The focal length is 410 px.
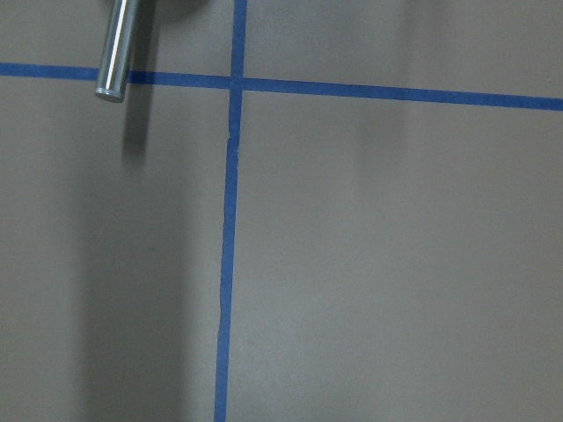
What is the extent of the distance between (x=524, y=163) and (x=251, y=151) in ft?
0.76

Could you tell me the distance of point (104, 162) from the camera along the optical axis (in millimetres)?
328

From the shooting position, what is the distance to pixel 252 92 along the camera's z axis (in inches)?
12.97

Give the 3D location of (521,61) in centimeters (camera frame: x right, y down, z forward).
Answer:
(19.9, -12.3, 33.8)

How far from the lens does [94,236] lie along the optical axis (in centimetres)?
33.1

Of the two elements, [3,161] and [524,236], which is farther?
[524,236]

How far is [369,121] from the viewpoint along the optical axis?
335 millimetres

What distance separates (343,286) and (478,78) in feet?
0.68

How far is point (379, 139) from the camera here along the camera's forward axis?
337mm

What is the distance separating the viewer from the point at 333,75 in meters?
0.33

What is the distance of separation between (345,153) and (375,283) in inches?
4.43

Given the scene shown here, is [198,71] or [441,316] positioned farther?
[441,316]

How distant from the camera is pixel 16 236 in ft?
1.08

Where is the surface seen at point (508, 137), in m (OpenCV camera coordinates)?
(0.190, -0.061, 0.341)

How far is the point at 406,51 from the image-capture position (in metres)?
0.33

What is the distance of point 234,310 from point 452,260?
0.19 m

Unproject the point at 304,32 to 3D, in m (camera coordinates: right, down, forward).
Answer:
(0.018, -0.144, 0.328)

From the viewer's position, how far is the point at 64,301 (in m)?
0.33

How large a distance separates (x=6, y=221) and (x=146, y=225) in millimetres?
112

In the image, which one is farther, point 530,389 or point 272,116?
point 530,389

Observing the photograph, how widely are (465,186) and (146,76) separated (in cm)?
27.8
